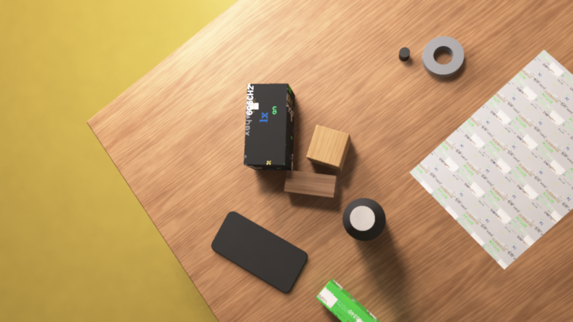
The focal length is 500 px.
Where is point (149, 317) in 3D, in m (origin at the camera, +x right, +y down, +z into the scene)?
(-0.413, 0.471, 1.504)

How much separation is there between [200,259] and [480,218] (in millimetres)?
474

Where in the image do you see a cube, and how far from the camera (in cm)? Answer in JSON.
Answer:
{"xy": [329, 147], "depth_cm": 80.2}

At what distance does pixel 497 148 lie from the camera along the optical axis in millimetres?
811

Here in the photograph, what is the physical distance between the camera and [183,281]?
150.0 centimetres

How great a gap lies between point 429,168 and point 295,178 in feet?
0.727

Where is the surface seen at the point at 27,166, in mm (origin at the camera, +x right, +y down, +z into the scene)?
(-850, 18, 1641)

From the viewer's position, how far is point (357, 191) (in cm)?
84.1

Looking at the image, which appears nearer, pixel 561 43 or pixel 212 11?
pixel 561 43

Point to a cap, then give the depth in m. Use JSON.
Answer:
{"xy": [404, 54], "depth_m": 0.835}

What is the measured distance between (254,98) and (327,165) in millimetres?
163

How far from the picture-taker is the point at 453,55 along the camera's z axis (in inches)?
32.55

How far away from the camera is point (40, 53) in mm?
1688

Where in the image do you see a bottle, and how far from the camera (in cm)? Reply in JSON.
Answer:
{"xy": [364, 219], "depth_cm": 60.6}

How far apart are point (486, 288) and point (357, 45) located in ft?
1.492

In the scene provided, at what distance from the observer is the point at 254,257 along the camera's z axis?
84.9cm

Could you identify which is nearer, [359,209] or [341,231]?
[359,209]

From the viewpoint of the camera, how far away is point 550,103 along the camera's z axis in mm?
806

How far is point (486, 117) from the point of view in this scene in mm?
820

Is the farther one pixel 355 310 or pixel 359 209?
pixel 355 310
